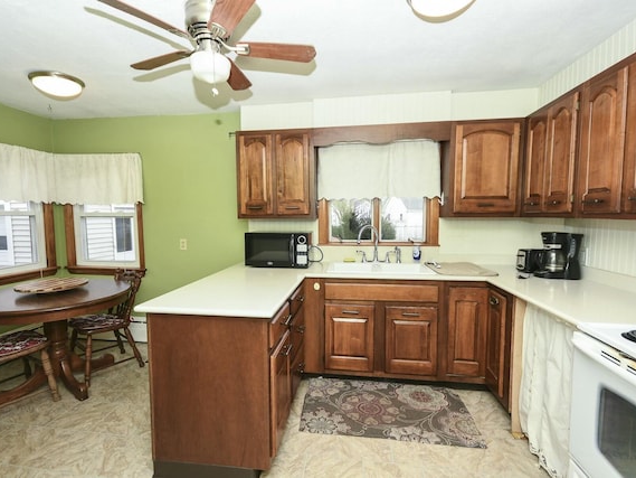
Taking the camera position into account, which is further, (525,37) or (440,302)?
(440,302)

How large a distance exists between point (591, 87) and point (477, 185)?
2.99 feet

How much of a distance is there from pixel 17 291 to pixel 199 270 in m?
1.45

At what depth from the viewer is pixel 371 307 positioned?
2.51 m

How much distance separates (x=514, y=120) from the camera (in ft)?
8.21

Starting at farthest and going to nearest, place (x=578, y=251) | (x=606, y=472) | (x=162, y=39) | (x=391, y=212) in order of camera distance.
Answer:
(x=391, y=212) → (x=578, y=251) → (x=162, y=39) → (x=606, y=472)

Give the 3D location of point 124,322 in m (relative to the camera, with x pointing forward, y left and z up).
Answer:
(2.76, 1.74, -0.75)

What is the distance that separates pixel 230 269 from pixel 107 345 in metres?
1.80

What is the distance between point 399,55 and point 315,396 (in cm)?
250

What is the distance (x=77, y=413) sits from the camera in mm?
2175

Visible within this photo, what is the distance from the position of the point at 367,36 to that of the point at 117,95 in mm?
2229

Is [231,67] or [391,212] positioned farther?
[391,212]

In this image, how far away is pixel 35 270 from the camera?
10.3 ft

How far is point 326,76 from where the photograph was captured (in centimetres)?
239

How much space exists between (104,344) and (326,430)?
2684 millimetres

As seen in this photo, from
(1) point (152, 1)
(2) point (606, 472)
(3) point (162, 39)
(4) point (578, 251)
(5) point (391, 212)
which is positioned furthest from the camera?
(5) point (391, 212)

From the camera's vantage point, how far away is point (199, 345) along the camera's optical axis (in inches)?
61.9

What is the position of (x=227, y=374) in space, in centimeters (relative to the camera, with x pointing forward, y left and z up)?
(157, 46, -68)

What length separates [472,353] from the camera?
245 cm

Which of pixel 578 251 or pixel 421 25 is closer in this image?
pixel 421 25

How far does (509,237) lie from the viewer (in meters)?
2.87

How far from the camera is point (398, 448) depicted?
1890 millimetres

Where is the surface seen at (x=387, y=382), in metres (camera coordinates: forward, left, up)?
(2.60, -0.56, -1.17)
